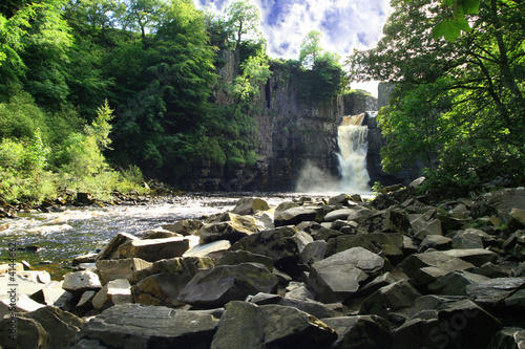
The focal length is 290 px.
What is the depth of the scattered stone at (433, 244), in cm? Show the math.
Edge pixels: (420, 243), (452, 241)
Physical size ≈ 36.4 cm
Size in the image = √((452 − 420)² + (243 − 241)²) = 32 px
Distance = focal length × physical size / size in the image = 290 × 36.4 / 32 = 329.9 cm
